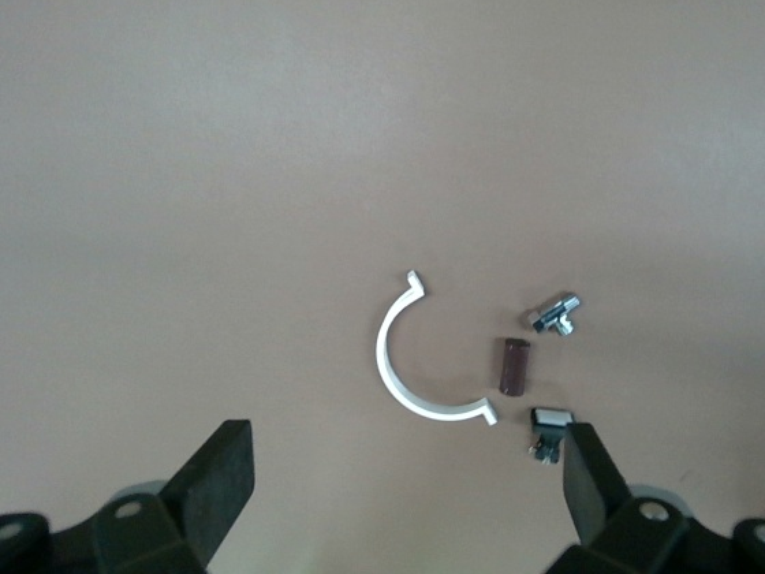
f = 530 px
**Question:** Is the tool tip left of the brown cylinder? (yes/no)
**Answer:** Yes.

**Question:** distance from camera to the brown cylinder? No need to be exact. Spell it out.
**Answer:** Five hundred ninety-two millimetres.

